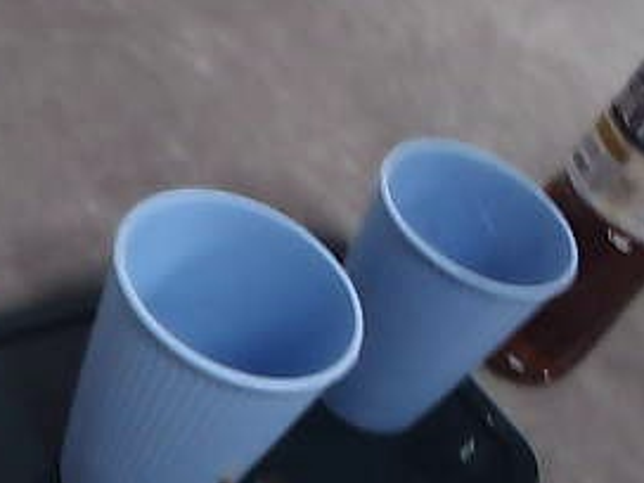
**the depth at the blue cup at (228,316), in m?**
0.386 meters

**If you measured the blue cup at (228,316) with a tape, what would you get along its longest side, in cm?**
12.0 centimeters

